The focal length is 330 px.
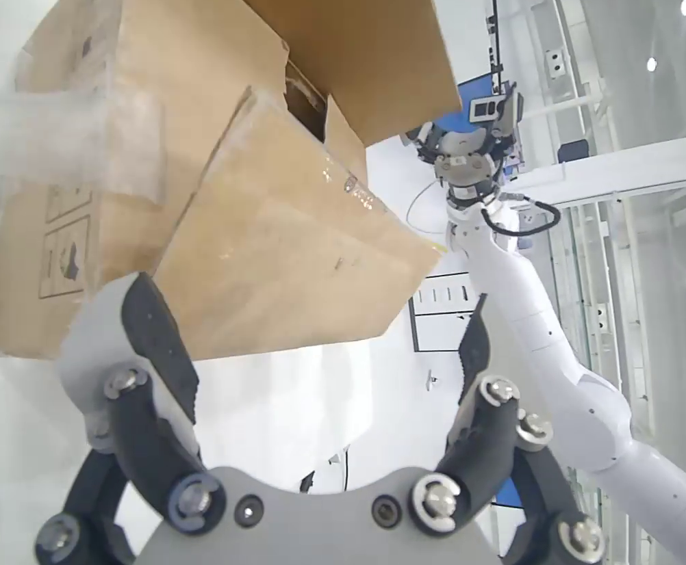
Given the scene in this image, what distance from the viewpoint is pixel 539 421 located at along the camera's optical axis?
82 mm

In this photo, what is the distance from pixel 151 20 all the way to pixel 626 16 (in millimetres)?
7239

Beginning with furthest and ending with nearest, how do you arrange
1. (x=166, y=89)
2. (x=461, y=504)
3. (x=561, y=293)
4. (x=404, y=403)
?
(x=561, y=293) > (x=404, y=403) > (x=166, y=89) > (x=461, y=504)

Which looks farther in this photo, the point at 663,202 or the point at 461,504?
the point at 663,202

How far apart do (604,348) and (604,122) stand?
144.65 inches

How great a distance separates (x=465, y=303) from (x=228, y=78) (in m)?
3.07

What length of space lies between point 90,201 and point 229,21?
0.15 m

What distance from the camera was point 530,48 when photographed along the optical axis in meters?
4.99

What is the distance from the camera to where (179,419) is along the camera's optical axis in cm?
8.1

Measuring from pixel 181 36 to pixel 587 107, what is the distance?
6.58m

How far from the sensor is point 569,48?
4896 millimetres

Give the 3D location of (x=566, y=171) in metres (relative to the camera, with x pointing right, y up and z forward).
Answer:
(3.186, 1.590, 4.769)

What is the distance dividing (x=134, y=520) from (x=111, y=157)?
30.5 centimetres

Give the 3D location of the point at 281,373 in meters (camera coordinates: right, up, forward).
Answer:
(-0.091, -0.134, 0.476)

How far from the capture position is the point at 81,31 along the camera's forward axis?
0.513 ft

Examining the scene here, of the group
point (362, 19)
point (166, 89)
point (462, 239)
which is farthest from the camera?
point (462, 239)

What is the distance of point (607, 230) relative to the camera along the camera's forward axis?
5.60 m

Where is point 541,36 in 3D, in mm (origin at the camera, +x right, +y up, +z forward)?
(3056, 3795, 4962)

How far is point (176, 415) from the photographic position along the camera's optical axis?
0.08 m

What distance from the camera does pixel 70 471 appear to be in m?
0.23

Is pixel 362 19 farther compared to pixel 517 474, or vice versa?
pixel 362 19

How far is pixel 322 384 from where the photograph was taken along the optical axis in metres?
0.58

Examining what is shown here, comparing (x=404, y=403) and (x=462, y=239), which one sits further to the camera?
(x=404, y=403)
